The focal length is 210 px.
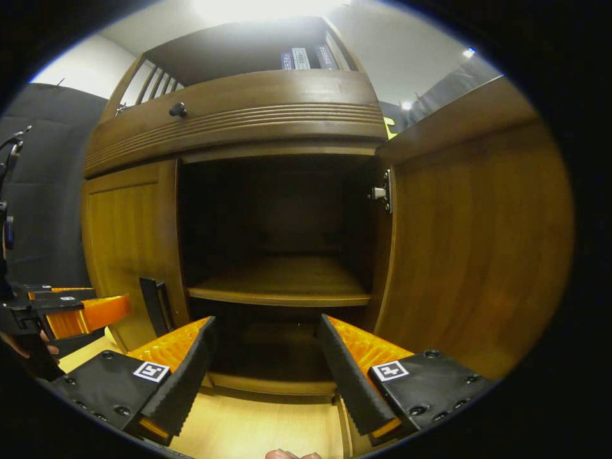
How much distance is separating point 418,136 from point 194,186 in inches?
12.39

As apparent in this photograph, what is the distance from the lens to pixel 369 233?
0.30m

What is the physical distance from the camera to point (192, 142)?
22.1 cm

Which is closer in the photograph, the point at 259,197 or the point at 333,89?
the point at 333,89

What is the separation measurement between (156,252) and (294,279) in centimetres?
23.1

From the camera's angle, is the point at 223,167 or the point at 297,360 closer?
the point at 223,167

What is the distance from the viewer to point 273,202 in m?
0.57

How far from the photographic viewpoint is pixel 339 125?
224 millimetres

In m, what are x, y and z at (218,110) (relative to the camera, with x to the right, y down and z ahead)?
(-0.112, -0.191, 0.220)

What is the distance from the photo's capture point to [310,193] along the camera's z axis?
1.896 feet

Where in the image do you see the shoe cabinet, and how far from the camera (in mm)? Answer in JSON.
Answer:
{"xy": [242, 122], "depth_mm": 221}

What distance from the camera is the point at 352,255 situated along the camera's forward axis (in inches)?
16.98

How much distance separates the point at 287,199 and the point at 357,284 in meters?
0.36

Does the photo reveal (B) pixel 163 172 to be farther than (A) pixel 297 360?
No

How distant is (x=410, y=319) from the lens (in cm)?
16.8

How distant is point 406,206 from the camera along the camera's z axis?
0.19 meters

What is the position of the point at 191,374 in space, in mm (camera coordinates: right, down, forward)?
(-54, 86, 67)

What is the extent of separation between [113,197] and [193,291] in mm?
227
